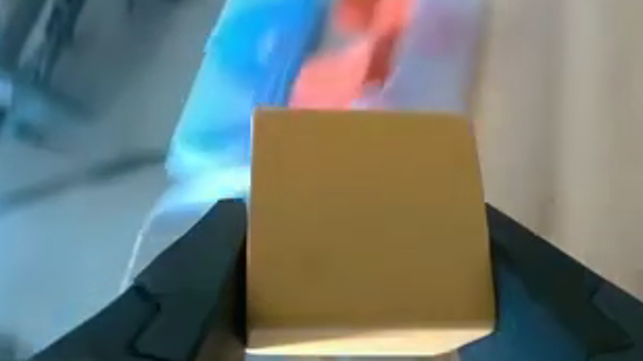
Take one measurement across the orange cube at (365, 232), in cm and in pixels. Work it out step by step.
Actual size ≈ 3.1 cm
Edge pixels: (249, 232), (487, 232)
Apparent size = 487 − 249 = 238 px
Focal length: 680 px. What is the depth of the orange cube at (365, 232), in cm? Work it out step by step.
Depth = focal length × actual size / apparent size = 680 × 3.1 / 238 = 8.9 cm
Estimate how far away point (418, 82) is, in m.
0.324
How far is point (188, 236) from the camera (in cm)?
8.9
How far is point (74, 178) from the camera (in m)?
3.342
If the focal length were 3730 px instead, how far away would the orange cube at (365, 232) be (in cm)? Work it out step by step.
Depth = focal length × actual size / apparent size = 3730 × 3.1 / 238 = 48.6 cm
